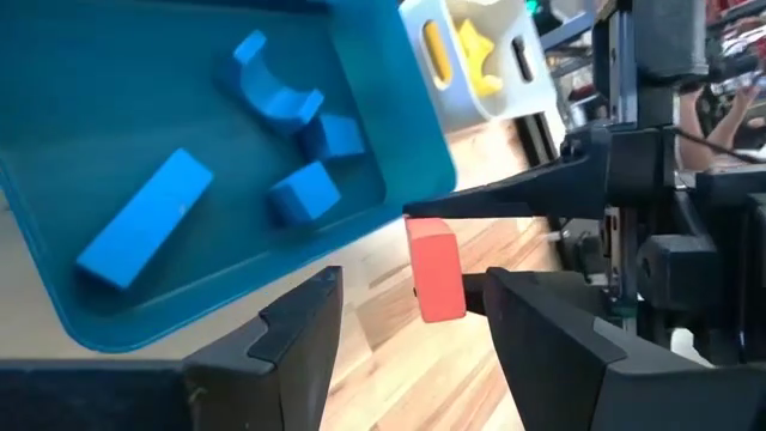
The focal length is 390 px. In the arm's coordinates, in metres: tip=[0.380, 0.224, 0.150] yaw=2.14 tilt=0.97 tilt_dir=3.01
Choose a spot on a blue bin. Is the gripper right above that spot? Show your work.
Blue bin: pixel (113, 99)
Where the gripper would land: (213, 319)
Error right in the image ≈ -0.070 m
Error up in the image ≈ 0.109 m
Image right, in the arm's axes = (cos(yaw), sin(yaw)) = (cos(2.14), sin(2.14)) = (-0.539, 0.842)
Image up, in the arm's axes = (-sin(yaw), cos(yaw)) = (-0.842, -0.539)
Move = error right × image right + error up × image up = -0.070 × (-0.539, 0.842) + 0.109 × (-0.842, -0.539) = (-0.054, -0.118) m
New position = tip + move = (0.380, 0.224) + (-0.054, -0.118) = (0.326, 0.106) m
Length of the move = √((-0.054)² + (-0.118)²) = 0.130 m
Lined up (within 0.02 m)? 0.130 ≥ 0.02, so no
